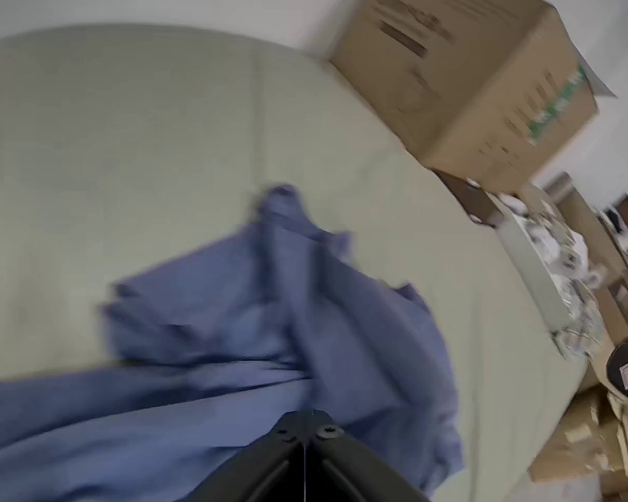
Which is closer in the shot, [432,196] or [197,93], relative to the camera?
[197,93]

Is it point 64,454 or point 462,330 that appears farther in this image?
point 462,330

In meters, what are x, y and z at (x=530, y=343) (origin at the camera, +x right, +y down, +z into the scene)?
(0.397, 0.154, 0.429)

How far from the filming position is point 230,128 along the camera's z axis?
38.8 centimetres

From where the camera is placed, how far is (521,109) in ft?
1.791

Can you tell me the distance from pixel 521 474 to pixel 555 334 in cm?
37.5

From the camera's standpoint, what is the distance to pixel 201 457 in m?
0.147

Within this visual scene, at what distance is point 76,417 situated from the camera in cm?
12.3

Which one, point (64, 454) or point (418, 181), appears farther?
point (418, 181)

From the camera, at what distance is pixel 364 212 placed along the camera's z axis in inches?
15.74

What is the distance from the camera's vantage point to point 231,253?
257 millimetres

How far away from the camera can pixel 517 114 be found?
0.559 metres

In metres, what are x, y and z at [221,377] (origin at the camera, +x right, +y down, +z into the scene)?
(-0.062, 0.084, 0.180)

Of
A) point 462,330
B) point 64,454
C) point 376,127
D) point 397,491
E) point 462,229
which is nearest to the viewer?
point 397,491

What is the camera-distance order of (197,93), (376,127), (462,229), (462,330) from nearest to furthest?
(462,330), (197,93), (462,229), (376,127)

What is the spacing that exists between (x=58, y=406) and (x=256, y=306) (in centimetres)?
16.6

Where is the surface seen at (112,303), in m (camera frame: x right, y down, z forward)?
(-0.153, 0.036, 0.187)

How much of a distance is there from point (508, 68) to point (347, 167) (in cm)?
41.6

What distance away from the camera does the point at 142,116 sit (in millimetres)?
332

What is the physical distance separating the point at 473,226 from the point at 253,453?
0.631 meters

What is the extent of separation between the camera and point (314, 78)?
2.275 feet

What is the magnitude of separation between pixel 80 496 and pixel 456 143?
79.9 cm

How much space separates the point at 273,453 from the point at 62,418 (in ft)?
0.518
